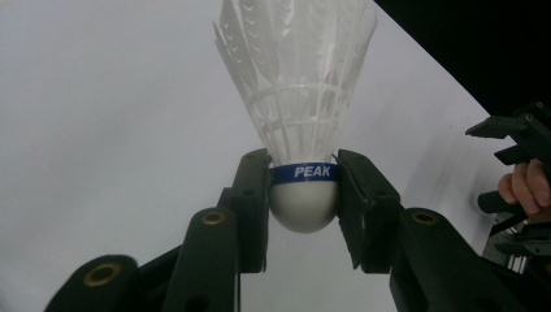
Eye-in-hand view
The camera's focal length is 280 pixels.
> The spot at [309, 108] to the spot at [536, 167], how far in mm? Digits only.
289
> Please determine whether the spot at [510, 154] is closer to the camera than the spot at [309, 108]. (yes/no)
no
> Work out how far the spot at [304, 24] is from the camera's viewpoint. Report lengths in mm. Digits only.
83
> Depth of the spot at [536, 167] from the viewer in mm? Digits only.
259
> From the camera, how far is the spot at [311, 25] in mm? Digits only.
83
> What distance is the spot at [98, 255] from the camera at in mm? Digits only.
200
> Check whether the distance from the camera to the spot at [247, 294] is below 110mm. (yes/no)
no
